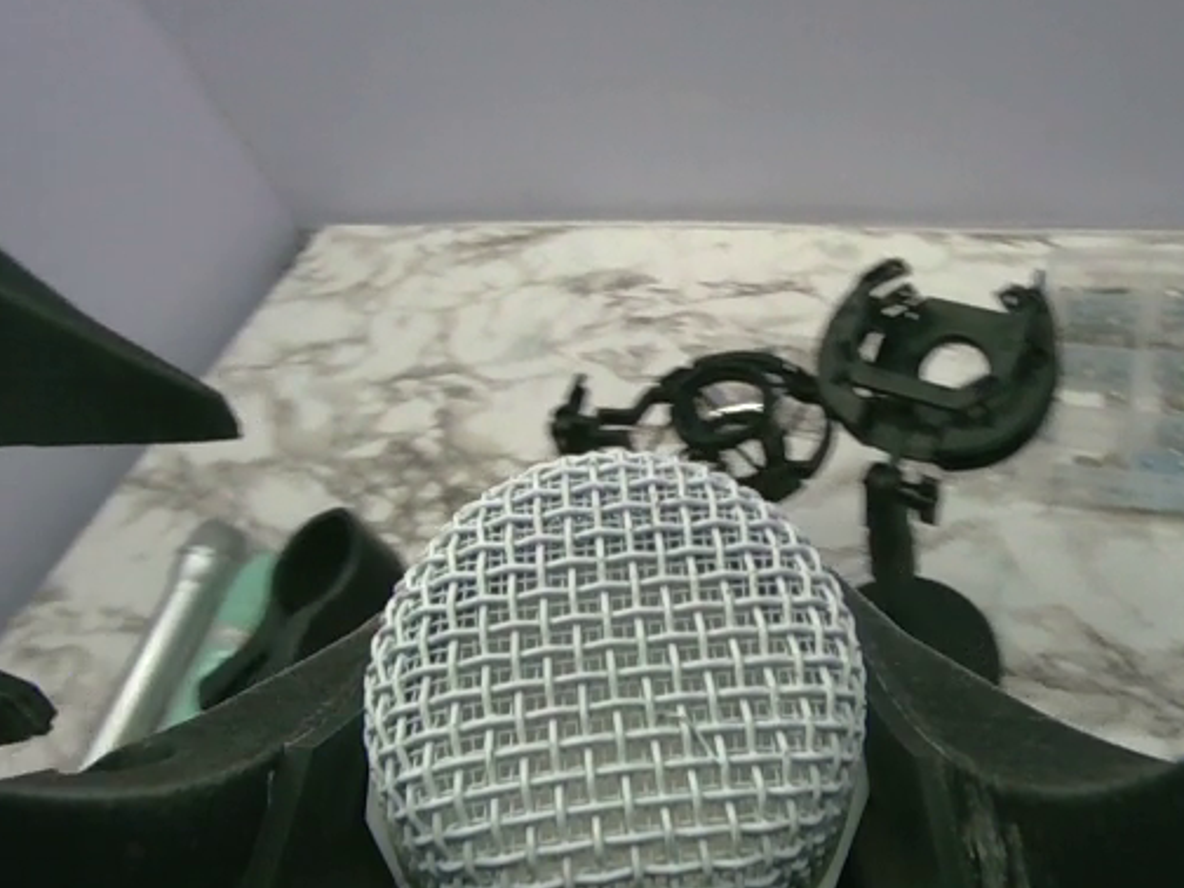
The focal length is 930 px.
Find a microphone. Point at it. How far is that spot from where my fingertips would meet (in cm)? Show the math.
Where the fingertips would meet: pixel (637, 578), depth ≈ 14.9 cm
Microphone: pixel (614, 673), depth ≈ 8.0 cm
Ahead = object depth − fingertip depth = 8.0 − 14.9 = -6.9 cm
Right of the fingertips ≈ 0.1 cm
Down from the fingertips ≈ -0.1 cm
Distance = √(ahead² + right² + down²) = √((-6.9)² + 0.1² + (-0.1)²) = 6.9 cm
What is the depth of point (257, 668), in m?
0.37
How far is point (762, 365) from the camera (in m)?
0.45
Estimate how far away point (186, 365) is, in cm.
94.4
